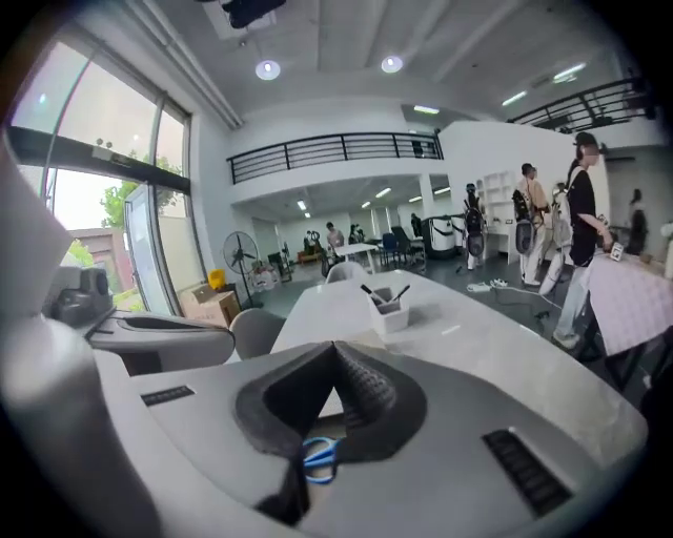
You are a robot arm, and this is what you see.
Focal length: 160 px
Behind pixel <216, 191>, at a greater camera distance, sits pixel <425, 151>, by 2.9ft.
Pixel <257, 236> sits 16.0ft from the camera.
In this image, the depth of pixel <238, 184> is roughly 10.8ft.
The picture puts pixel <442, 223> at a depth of 10.3ft.
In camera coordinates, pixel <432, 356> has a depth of 0.9ft.
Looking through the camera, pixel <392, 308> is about 1.5ft away.
